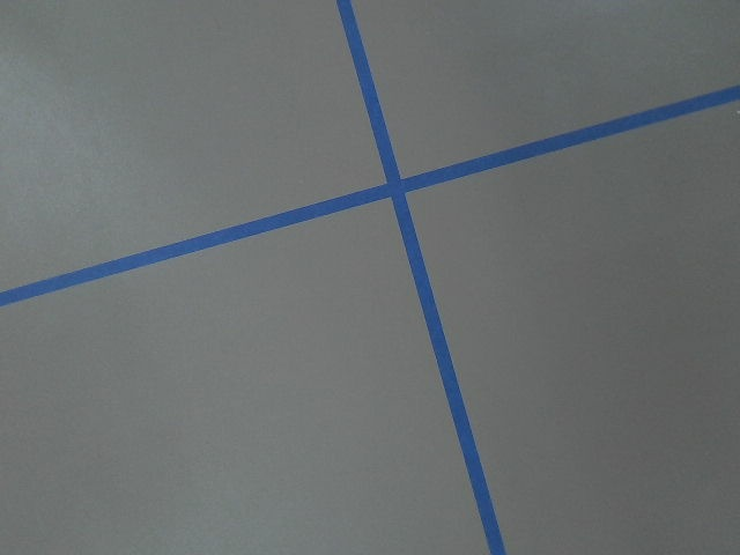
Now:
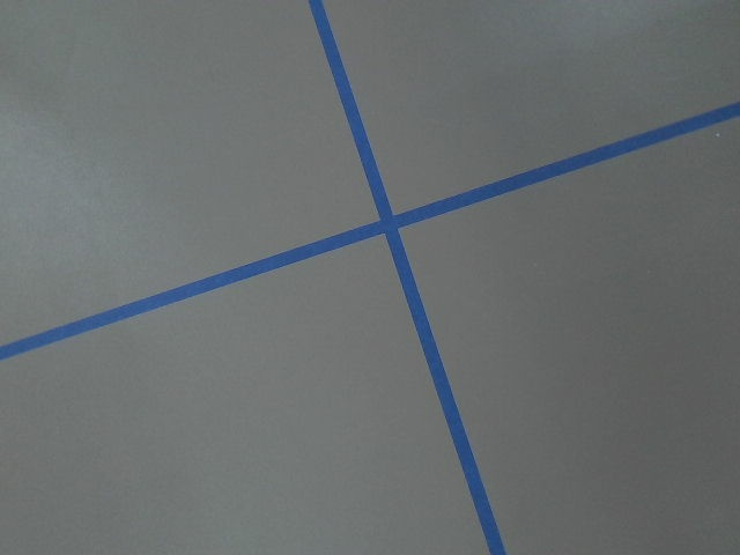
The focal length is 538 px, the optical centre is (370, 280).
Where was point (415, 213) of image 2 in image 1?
[423, 177]
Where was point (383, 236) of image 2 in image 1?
[389, 200]
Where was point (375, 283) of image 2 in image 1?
[378, 248]
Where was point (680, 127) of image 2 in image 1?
[698, 103]
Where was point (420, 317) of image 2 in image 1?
[423, 284]
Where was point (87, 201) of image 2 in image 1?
[84, 149]
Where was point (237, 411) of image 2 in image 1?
[233, 370]
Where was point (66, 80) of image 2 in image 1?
[65, 21]
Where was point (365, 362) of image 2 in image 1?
[366, 327]
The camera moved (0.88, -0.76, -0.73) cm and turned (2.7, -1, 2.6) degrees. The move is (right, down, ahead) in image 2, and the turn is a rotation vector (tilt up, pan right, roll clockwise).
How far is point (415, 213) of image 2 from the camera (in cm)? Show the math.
Match in image 1: (423, 177)
Lens distortion: small
With the camera's turn undone = (423, 177) rotated by (-2.7, 1, -2.6) degrees = (428, 200)
Disparity in x = 428 - 415 = 13 px
Pixels from centre = 428 - 370 = 58 px
Depth = (focal length * move right - pixels from centre * move ahead) / disparity = (538 * 0.88 - 58 * (-0.73)) / 13 = (473.44 - (-42.34)) / 13 = 515.78 / 13 = 39.7 cm
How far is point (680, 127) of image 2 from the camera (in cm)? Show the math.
Match in image 1: (698, 103)
Lens distortion: small
With the camera's turn undone = (698, 103) rotated by (-2.7, 1, -2.6) degrees = (698, 114)
Disparity in x = 698 - 680 = 18 px
Pixels from centre = 698 - 370 = 328 px
Depth = (focal length * move right - pixels from centre * move ahead) / disparity = (538 * 0.88 - 328 * (-0.73)) / 18 = (473.44 - (-239.44)) / 18 = 712.88 / 18 = 39.6 cm
